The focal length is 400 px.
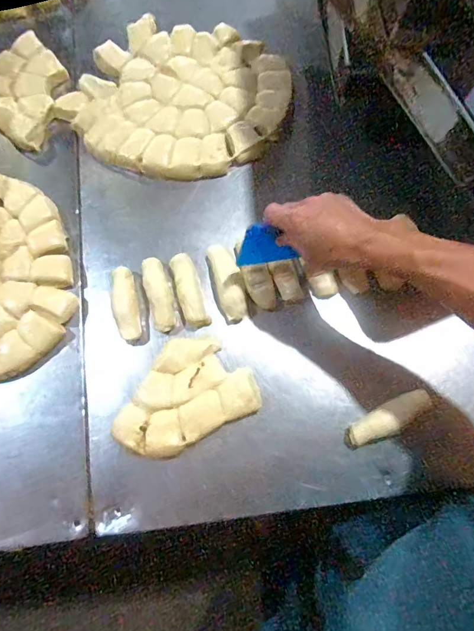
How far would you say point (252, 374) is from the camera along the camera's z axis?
0.516 meters

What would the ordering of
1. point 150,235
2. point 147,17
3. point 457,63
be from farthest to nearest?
point 147,17 > point 150,235 > point 457,63

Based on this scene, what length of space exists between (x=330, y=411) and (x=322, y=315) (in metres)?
0.129

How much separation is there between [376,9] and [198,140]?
0.892ft

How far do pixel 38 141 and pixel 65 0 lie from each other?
287 millimetres

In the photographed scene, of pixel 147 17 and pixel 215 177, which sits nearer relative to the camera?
pixel 215 177

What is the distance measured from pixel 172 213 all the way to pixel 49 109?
0.907ft

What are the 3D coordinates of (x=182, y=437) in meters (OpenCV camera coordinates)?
(-0.068, 0.151, 0.498)

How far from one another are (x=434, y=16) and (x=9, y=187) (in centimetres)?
57.5

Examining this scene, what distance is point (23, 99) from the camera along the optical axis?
0.647m

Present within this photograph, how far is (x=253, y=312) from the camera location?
0.546m

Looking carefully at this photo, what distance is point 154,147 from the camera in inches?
23.55

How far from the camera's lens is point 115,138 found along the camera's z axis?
0.606 meters

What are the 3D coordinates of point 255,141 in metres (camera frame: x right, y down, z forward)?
(0.028, -0.261, 0.606)

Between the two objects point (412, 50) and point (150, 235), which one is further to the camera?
point (150, 235)

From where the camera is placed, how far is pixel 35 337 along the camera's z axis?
544 millimetres

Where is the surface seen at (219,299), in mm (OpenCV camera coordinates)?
(-24, -22, 546)

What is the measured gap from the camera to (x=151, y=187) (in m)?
0.603

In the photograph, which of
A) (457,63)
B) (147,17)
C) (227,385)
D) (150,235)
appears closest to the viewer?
(457,63)

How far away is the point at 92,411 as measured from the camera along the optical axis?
54.0 cm

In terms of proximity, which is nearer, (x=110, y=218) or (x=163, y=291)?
(x=163, y=291)

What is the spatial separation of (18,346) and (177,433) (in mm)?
247

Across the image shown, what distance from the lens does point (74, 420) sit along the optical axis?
21.02 inches
